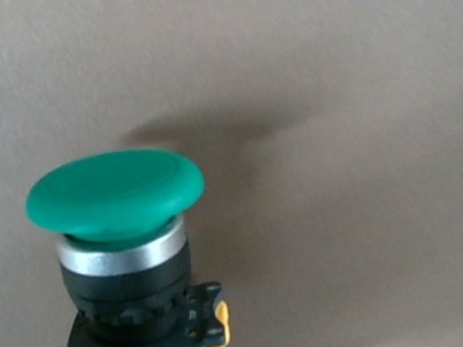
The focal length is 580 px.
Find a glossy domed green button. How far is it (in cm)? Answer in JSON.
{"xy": [118, 197], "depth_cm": 12.2}
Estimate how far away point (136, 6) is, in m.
0.145
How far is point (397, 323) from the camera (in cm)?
16.7
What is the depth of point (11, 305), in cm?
17.7
